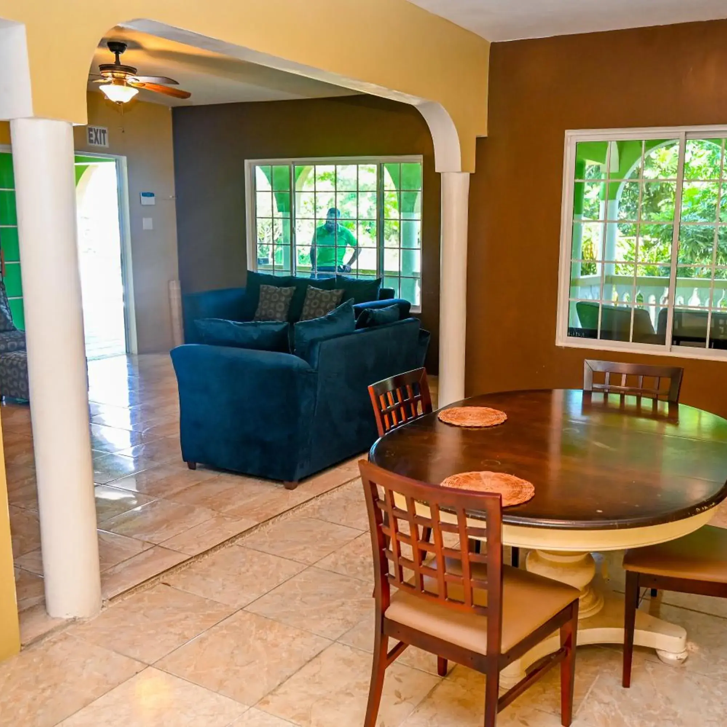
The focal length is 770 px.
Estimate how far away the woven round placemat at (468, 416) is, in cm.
305.5
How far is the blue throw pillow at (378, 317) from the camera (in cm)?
498.4
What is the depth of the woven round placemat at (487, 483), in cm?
227.3
